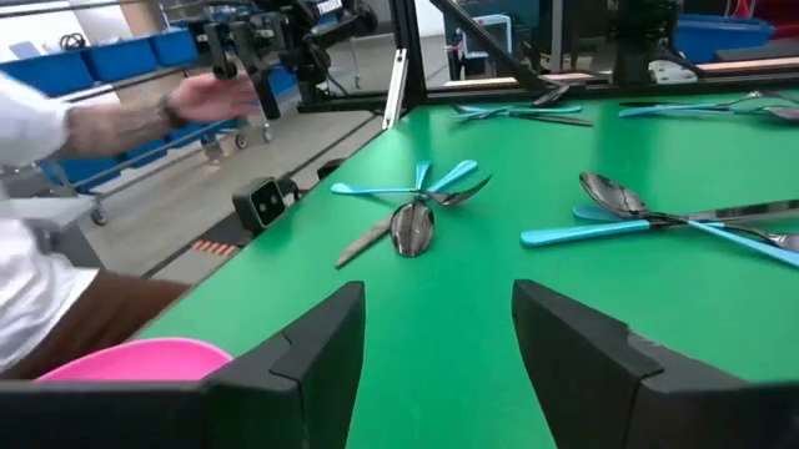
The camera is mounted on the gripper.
1. If the gripper moved right, as seen from its wrist camera, would that carry it toward the spoon at pixel <617, 198>? Answer in JSON.
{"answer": "yes"}
2. Slicing the image top to bottom at a point between the light blue handle at pixel <778, 253> and the spoon at pixel <617, 198>, would the spoon at pixel <617, 198> be in the left or right half? Answer in JSON.
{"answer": "left"}
3. Splitting the photo down the middle, which half would be wrong to throw away if the light blue handle at pixel <778, 253> is needed, left or right? Answer in JSON.
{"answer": "right"}
